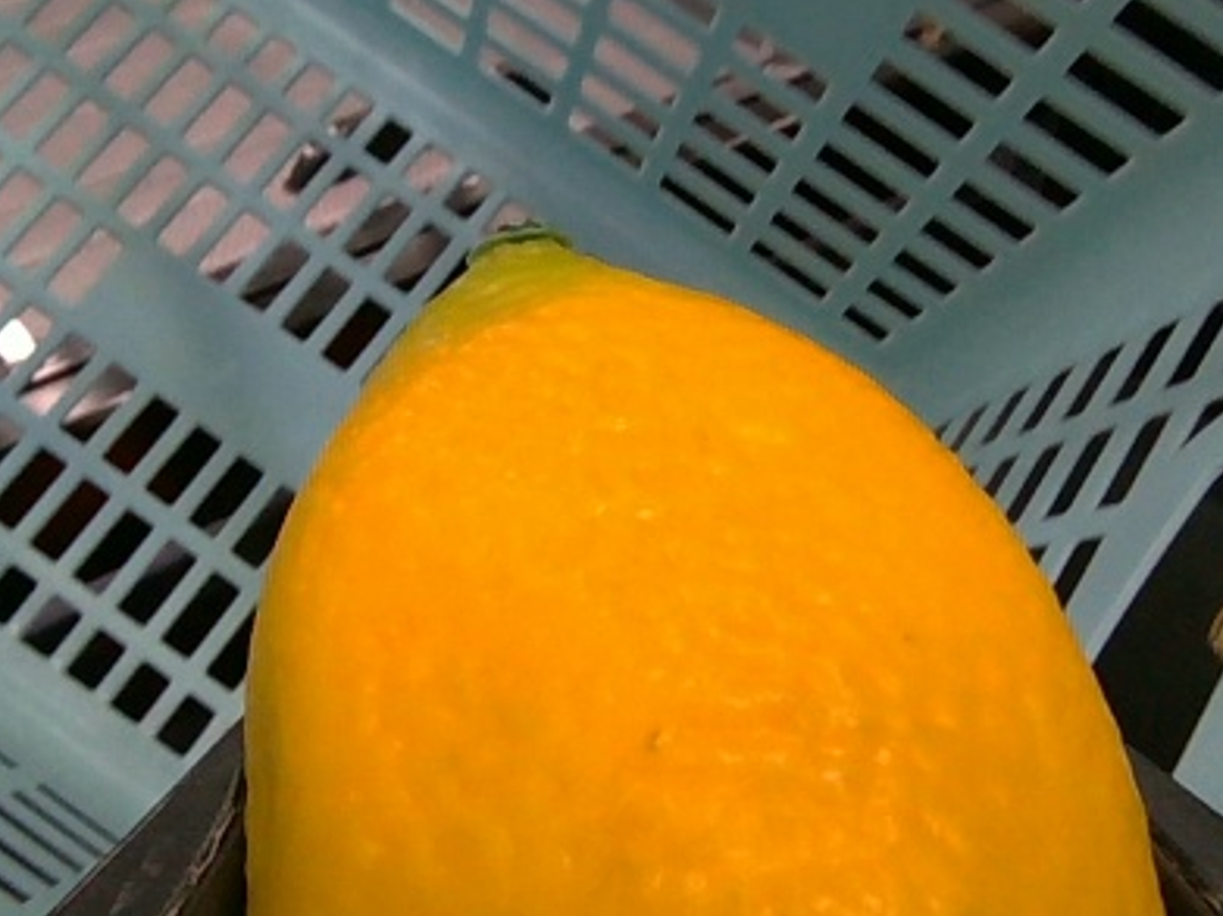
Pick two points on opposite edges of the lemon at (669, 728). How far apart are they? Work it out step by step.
Real size ≈ 5.3 cm
Endpoints: (248, 728), (1115, 728)
Size in the image = 1115 - 248 = 867 px
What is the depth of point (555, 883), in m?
0.062
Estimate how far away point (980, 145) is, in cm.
27.6
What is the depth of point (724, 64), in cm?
29.5
